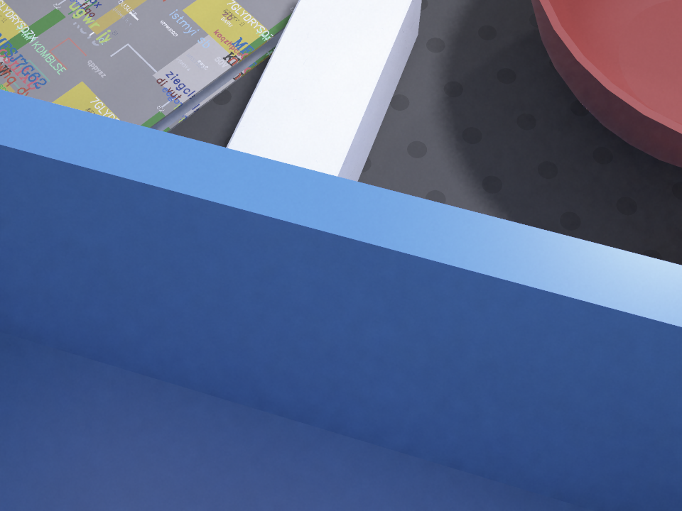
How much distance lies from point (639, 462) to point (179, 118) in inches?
8.79

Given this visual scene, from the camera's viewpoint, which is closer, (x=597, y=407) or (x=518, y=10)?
(x=597, y=407)

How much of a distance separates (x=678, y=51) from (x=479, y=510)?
0.21 m

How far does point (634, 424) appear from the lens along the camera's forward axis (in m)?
0.17

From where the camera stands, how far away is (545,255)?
0.12 m

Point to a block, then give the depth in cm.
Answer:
(329, 84), 28.7 cm

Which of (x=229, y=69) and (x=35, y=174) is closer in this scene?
(x=35, y=174)

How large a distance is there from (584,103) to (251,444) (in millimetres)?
169

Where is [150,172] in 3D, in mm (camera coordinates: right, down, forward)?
(-30, -13, 127)

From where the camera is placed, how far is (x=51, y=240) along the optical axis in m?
0.17

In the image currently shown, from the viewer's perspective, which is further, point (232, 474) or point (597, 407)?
point (232, 474)

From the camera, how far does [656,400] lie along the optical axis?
148mm

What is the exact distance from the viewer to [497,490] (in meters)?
0.27

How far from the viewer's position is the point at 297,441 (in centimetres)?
27.5

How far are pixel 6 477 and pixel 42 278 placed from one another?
4.19 inches

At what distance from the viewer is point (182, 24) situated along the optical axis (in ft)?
1.11

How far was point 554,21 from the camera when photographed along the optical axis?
271 millimetres

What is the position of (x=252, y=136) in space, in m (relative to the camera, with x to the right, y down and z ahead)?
(-0.031, -0.042, 0.279)
